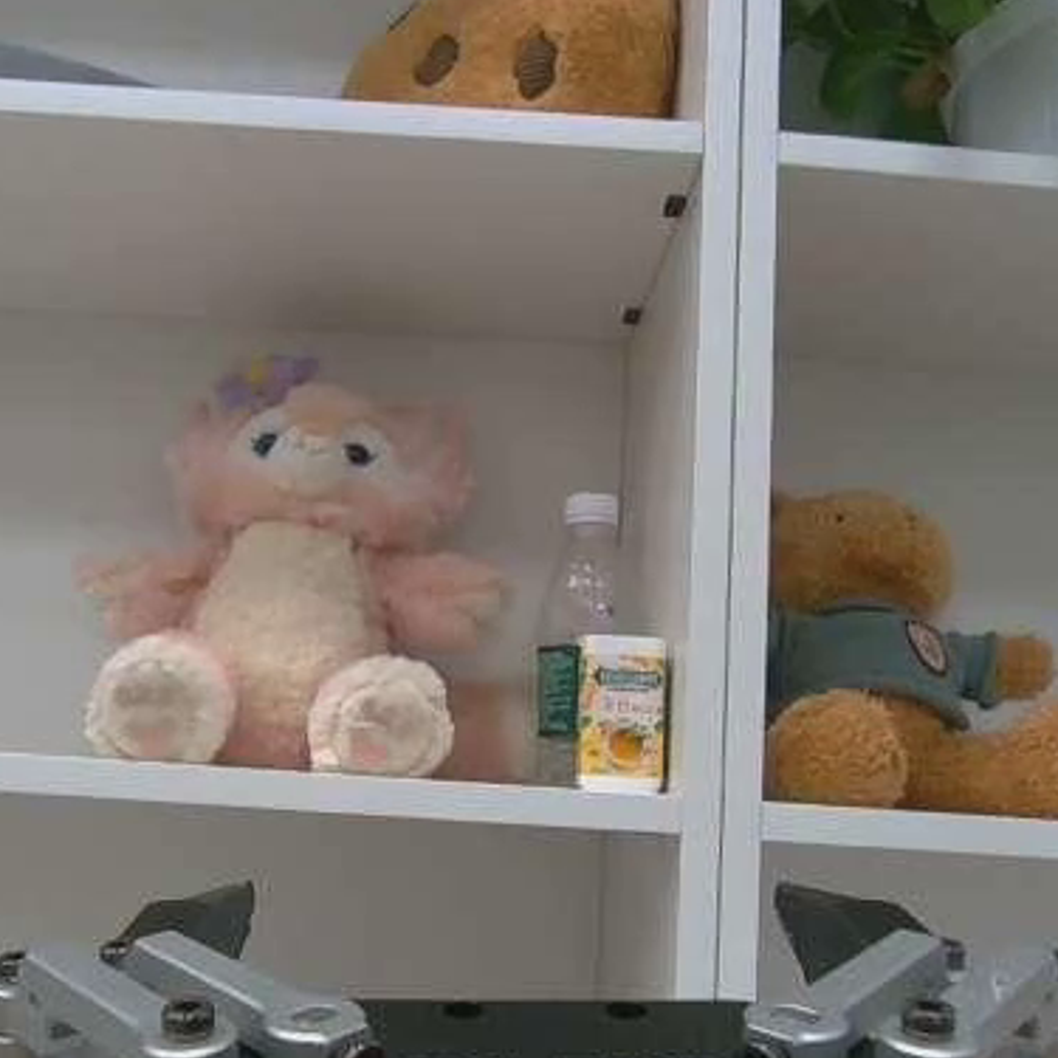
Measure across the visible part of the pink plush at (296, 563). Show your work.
True size ~ 20.8 cm
Opposite edges: (146, 554), (501, 577)
Apparent size = sqrt((501 - 146)**2 + (577 - 554)**2) = 356 px
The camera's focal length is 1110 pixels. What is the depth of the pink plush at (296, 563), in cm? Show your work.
Distance from the camera = focal length * true size / apparent size = 1110 * 20.8 / 356 = 64.9 cm
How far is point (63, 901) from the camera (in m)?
0.733
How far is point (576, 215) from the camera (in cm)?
63.1
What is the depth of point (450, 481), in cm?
70.6
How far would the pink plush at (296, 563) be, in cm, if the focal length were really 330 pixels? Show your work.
Distance from the camera = focal length * true size / apparent size = 330 * 20.8 / 356 = 19.3 cm
